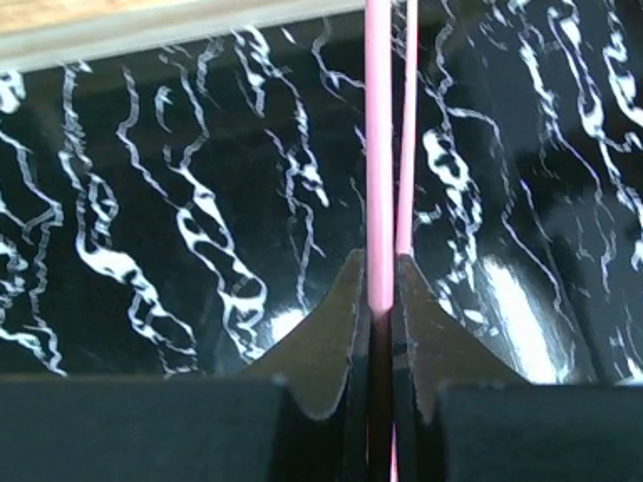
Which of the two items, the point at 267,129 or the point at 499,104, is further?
the point at 499,104

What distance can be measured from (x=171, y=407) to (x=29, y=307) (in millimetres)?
366

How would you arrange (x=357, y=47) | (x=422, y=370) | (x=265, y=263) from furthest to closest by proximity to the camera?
1. (x=357, y=47)
2. (x=265, y=263)
3. (x=422, y=370)

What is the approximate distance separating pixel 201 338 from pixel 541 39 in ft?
1.064

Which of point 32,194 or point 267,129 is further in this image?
point 267,129

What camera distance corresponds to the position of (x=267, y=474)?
3.8cm

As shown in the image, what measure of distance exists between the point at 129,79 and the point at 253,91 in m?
0.074

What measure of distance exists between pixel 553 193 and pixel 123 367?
29.9cm

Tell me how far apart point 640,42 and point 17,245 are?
0.466 metres

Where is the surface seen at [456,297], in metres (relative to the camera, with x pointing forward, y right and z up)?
(0.420, 0.088, -0.036)

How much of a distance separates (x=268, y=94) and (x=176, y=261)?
12.0 cm

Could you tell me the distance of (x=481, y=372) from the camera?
80 millimetres

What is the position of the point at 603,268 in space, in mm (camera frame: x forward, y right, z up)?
(447, 200, -20)

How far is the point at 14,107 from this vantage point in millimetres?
386

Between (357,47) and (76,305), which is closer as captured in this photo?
(76,305)

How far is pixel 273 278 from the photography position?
15.71 inches

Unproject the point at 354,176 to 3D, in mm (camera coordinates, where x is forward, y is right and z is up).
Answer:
(420, 22, 42)

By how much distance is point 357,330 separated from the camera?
0.098 meters

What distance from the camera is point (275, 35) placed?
1.398 ft

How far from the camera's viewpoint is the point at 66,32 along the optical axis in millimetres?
363

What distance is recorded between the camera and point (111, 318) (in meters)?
0.377

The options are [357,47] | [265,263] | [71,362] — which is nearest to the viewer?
[71,362]

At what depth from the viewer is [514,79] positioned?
45.9 cm
